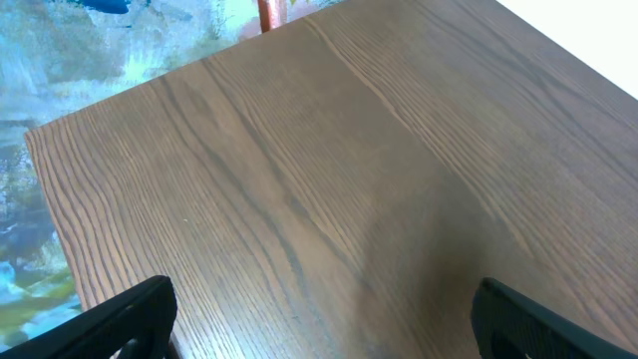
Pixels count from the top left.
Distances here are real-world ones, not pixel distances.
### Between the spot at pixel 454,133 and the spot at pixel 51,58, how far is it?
56.7 centimetres

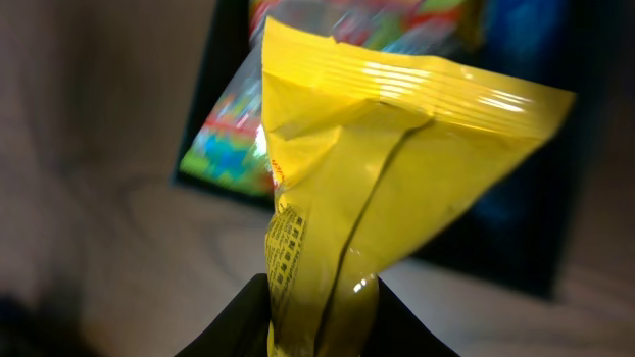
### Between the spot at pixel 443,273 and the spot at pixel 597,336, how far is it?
8.1 centimetres

